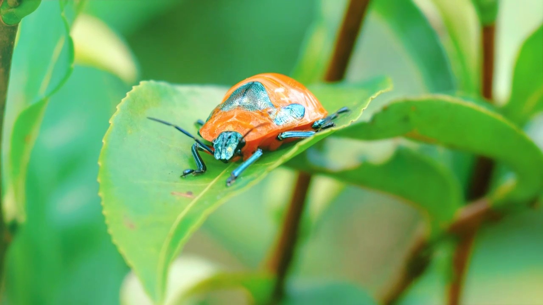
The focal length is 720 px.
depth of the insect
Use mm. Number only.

83

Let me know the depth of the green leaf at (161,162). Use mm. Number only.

69

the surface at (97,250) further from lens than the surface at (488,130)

Yes

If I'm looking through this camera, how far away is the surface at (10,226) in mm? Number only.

83

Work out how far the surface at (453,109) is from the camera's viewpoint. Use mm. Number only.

77

